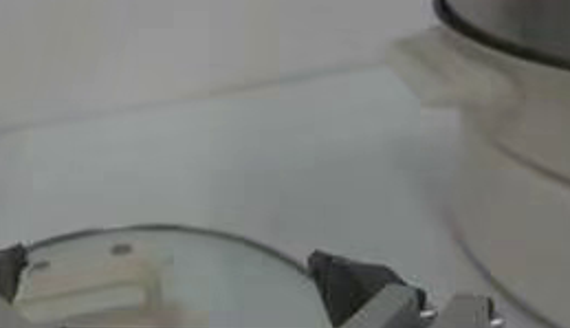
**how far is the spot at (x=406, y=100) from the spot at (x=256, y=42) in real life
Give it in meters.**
about 0.146 m

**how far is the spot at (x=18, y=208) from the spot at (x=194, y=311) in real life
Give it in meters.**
about 0.196 m

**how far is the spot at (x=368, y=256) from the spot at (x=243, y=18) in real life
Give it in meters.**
about 0.292 m

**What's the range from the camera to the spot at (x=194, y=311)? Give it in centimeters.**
about 43.5 cm

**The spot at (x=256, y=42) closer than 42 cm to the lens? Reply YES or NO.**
NO

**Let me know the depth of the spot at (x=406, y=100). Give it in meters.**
about 0.650 m

